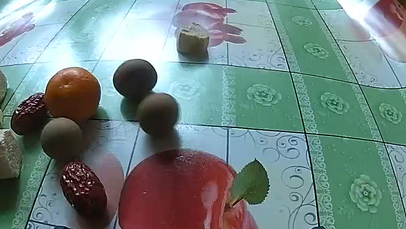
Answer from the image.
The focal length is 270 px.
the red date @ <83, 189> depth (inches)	4
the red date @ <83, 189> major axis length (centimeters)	3
